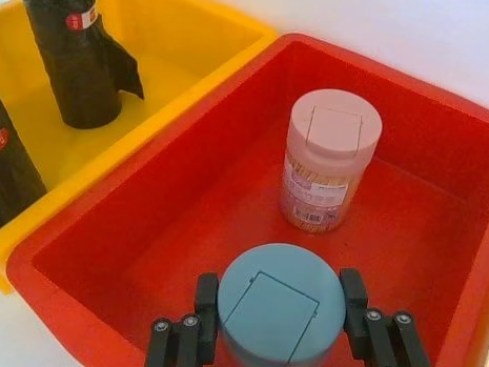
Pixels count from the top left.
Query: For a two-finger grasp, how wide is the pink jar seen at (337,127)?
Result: 4 cm
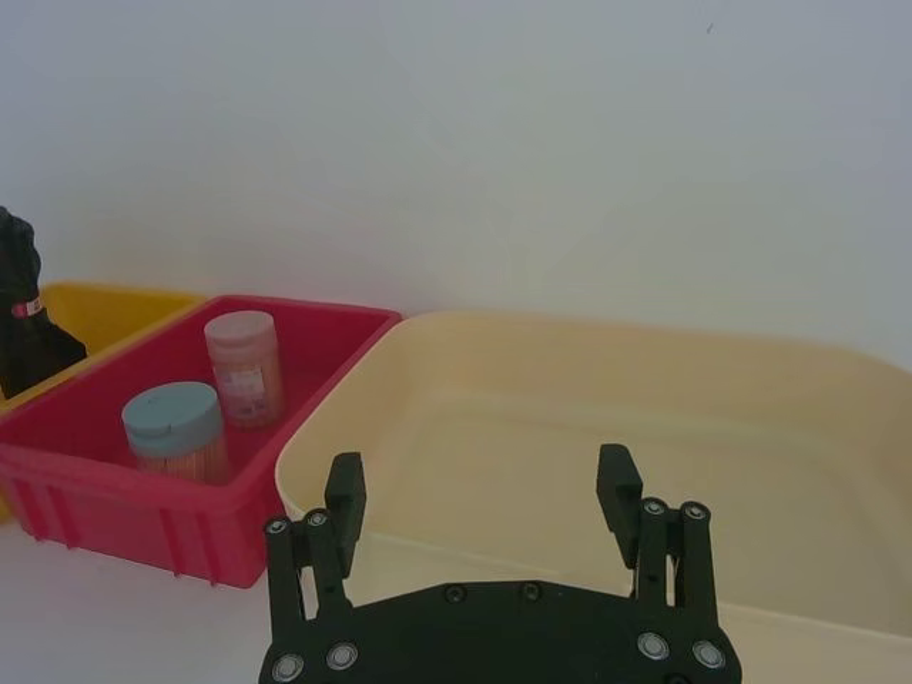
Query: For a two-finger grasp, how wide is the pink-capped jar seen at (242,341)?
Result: 5 cm
